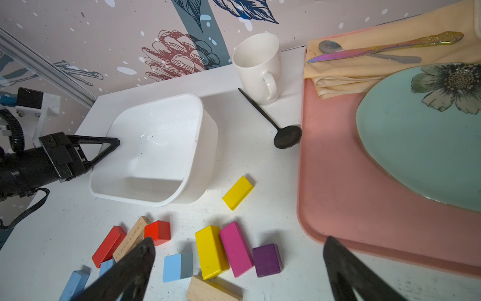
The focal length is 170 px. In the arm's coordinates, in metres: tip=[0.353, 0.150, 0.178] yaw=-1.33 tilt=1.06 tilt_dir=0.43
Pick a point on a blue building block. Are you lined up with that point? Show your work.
Blue building block: at (177, 264)
Where the gripper would land if lowered vertically: (276, 255)
Error right in the picture ≈ -0.142 m
Error up in the picture ≈ -0.009 m
Picture right, in the arm's axes = (cos(yaw), sin(yaw)) = (cos(-1.33), sin(-1.33)) = (0.238, -0.971)
Picture up, in the arm's axes = (-sin(yaw), cos(yaw)) = (0.971, 0.238)
Move = error right × picture right + error up × picture up = -0.142 × (0.238, -0.971) + (-0.009) × (0.971, 0.238) = (-0.043, 0.136) m
Target = tip + move = (0.353, 0.150) + (-0.043, 0.136) = (0.310, 0.286) m
Distance to move = √((-0.043)² + 0.136²) = 0.143 m
Lined up (within 0.02 m)? 0.143 ≥ 0.02, so no
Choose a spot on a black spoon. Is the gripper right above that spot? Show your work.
Black spoon: at (288, 136)
Where the gripper would land if lowered vertically: (276, 255)
Error right in the picture ≈ 0.037 m
Error up in the picture ≈ 0.160 m
Picture right, in the arm's axes = (cos(yaw), sin(yaw)) = (cos(-1.33), sin(-1.33)) = (0.238, -0.971)
Picture up, in the arm's axes = (-sin(yaw), cos(yaw)) = (0.971, 0.238)
Move = error right × picture right + error up × picture up = 0.037 × (0.238, -0.971) + 0.160 × (0.971, 0.238) = (0.164, 0.002) m
Target = tip + move = (0.353, 0.150) + (0.164, 0.002) = (0.517, 0.152) m
Distance to move = √(0.164² + 0.002²) = 0.164 m
Lined up (within 0.02 m)? 0.164 ≥ 0.02, so no
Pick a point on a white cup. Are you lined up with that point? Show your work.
White cup: at (256, 57)
Where the gripper would land if lowered vertically: (276, 255)
Error right in the picture ≈ 0.004 m
Error up in the picture ≈ 0.304 m
Picture right, in the arm's axes = (cos(yaw), sin(yaw)) = (cos(-1.33), sin(-1.33)) = (0.238, -0.971)
Picture up, in the arm's axes = (-sin(yaw), cos(yaw)) = (0.971, 0.238)
Move = error right × picture right + error up × picture up = 0.004 × (0.238, -0.971) + 0.304 × (0.971, 0.238) = (0.296, 0.068) m
Target = tip + move = (0.353, 0.150) + (0.296, 0.068) = (0.649, 0.218) m
Distance to move = √(0.296² + 0.068²) = 0.304 m
Lined up (within 0.02 m)? 0.304 ≥ 0.02, so no
